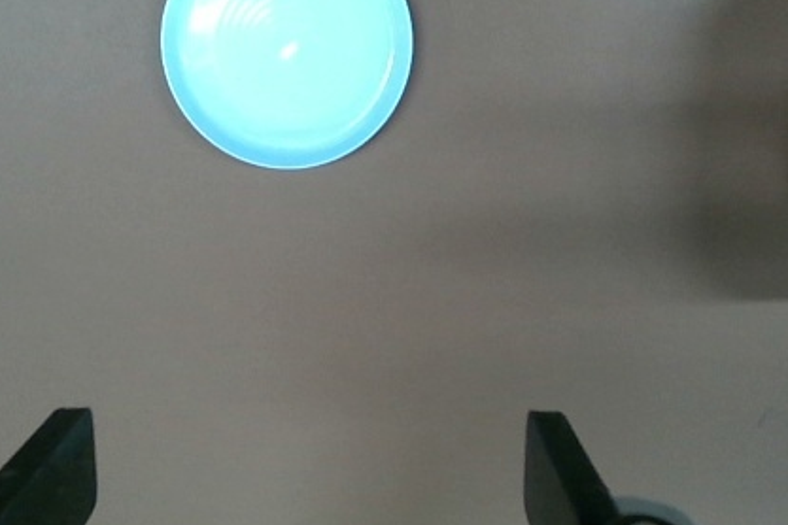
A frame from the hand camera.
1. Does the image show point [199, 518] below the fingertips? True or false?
true
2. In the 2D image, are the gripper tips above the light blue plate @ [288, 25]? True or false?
false
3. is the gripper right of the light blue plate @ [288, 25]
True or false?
true
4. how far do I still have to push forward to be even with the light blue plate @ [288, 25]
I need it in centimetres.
39.9
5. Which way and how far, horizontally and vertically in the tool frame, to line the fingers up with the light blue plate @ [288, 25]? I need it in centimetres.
left 4.1, up 14.1
